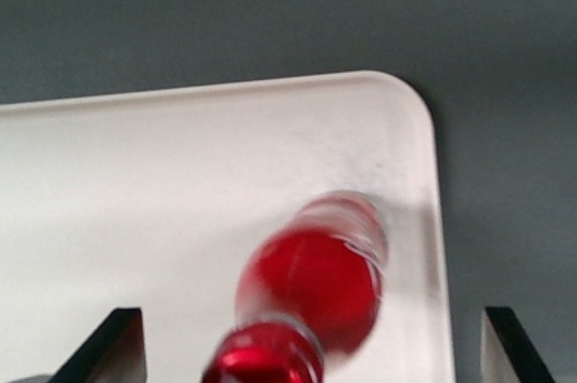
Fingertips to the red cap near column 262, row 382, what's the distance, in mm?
23

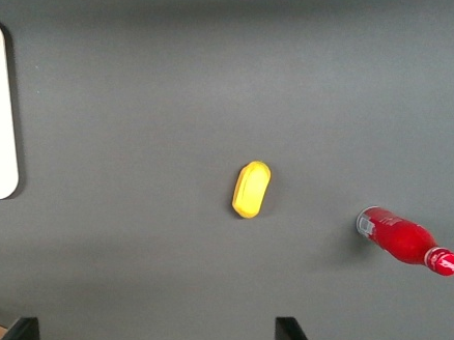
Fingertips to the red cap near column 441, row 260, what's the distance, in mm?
407

